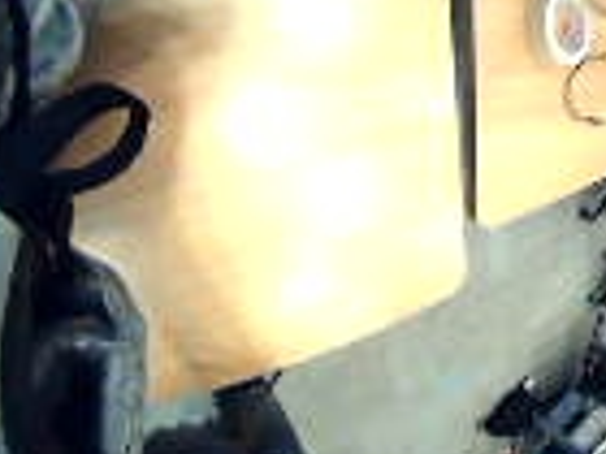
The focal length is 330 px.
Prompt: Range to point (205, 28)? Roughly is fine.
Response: 21 centimeters.

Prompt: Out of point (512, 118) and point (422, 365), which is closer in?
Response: Point (512, 118).

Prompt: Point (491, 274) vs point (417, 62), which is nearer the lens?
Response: Point (417, 62).

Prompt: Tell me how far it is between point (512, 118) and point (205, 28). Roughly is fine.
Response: 34 centimeters.

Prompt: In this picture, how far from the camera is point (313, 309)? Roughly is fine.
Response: 30 centimeters.

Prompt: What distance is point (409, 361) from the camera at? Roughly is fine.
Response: 161 centimeters.

